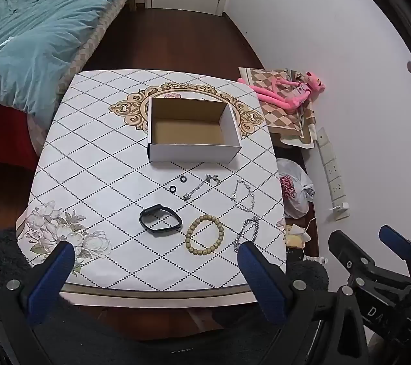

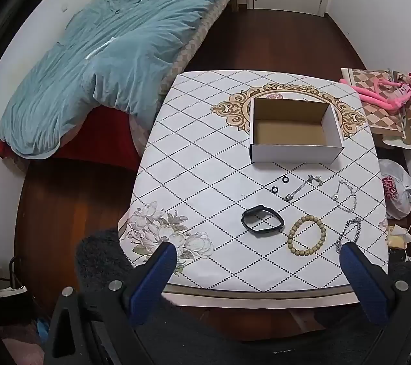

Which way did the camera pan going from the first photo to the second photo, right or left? Left.
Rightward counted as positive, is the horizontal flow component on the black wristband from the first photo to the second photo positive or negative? Positive.
